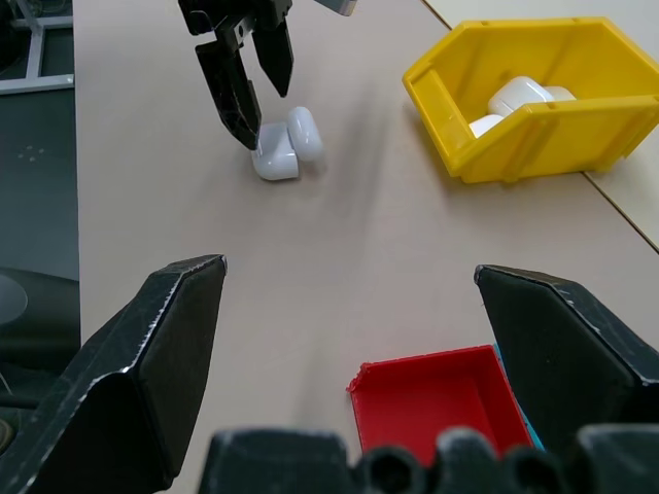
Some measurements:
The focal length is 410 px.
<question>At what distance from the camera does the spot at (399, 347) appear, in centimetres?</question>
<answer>23.2 cm</answer>
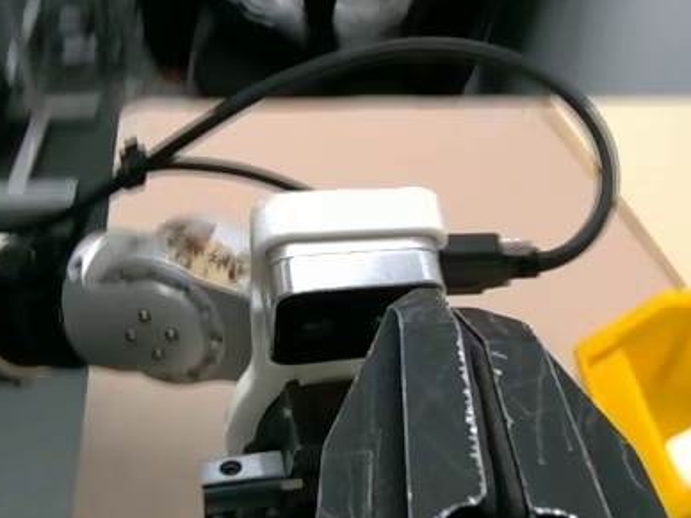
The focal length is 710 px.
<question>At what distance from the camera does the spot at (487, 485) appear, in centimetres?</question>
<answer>5.9 cm</answer>
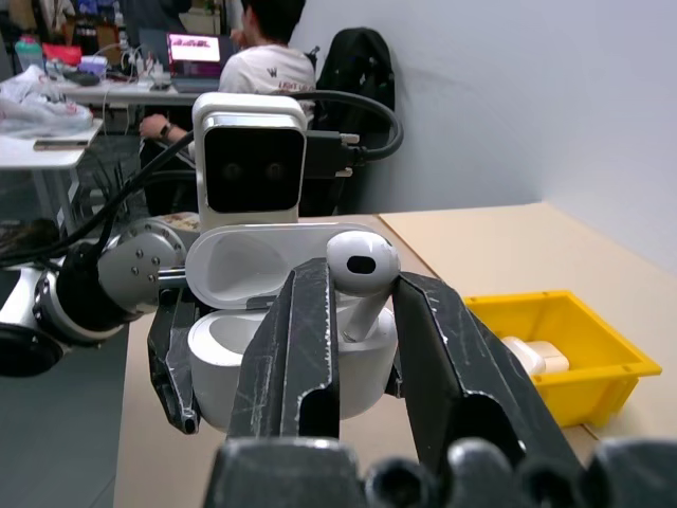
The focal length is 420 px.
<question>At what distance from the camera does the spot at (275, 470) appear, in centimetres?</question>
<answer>4.6 cm</answer>
